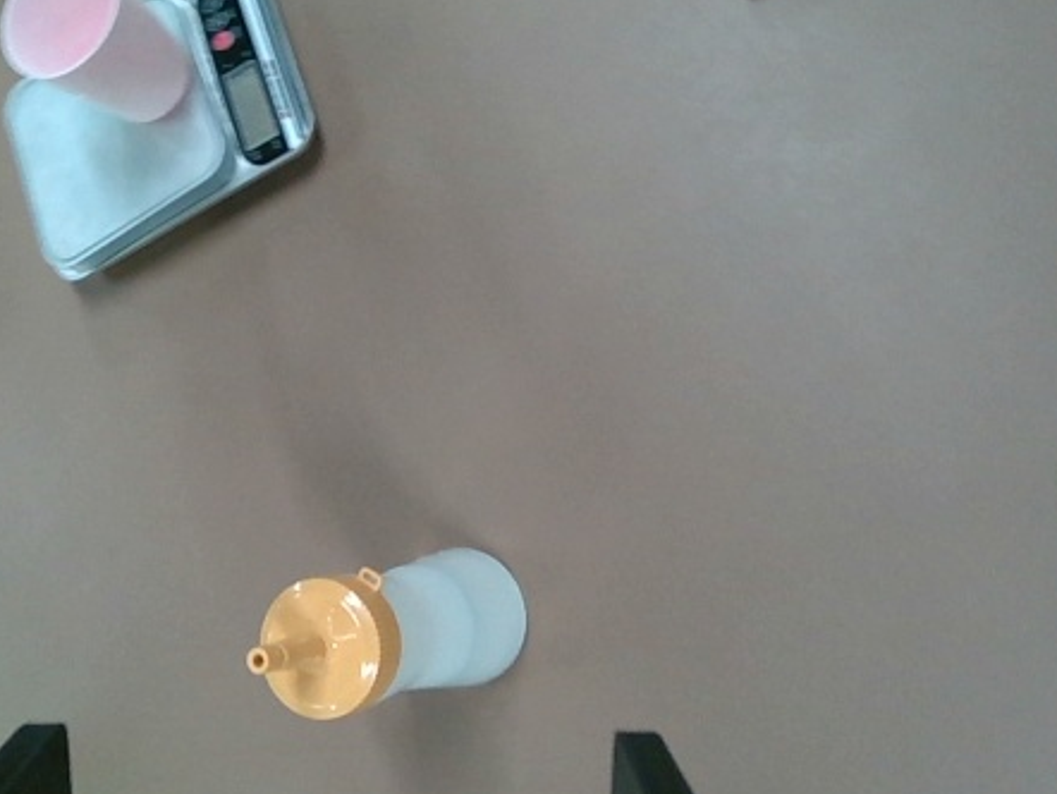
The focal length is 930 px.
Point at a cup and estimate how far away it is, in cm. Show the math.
Location: (77, 25)
Opposite edges: (48, 80), (142, 2)
Size in pixels = √((142 − 48)² + (80 − 2)²) = 122 px
Real size ≈ 6.5 cm
Depth = focal length × real size / size in pixels = 930 × 6.5 / 122 = 49.5 cm
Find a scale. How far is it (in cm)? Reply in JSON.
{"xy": [108, 182], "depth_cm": 57.5}
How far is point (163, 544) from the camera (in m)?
0.575
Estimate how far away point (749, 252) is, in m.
0.456
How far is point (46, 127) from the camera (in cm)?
60.2
